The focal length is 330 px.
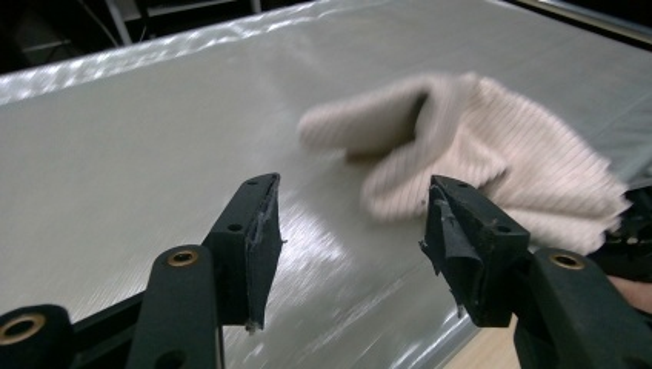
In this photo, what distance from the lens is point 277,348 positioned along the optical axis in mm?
267

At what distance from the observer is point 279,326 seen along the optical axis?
279 millimetres

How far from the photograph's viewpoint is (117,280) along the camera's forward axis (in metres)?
0.311

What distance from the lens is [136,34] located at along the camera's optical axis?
1.888 metres

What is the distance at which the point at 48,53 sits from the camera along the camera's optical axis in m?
1.825

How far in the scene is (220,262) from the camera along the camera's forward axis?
0.079m

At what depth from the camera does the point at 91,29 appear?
1.808 metres

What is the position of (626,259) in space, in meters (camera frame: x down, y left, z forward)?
(0.056, -0.225, 0.248)

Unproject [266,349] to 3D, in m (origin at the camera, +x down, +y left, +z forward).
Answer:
(0.133, 0.048, 0.267)

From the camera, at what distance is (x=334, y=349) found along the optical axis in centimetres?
26.7

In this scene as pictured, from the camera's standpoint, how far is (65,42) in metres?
1.856

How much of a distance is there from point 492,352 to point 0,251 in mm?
474

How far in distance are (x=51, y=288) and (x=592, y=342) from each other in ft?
1.297

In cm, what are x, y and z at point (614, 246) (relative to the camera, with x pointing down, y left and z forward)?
(4.7, -22.0, 25.3)
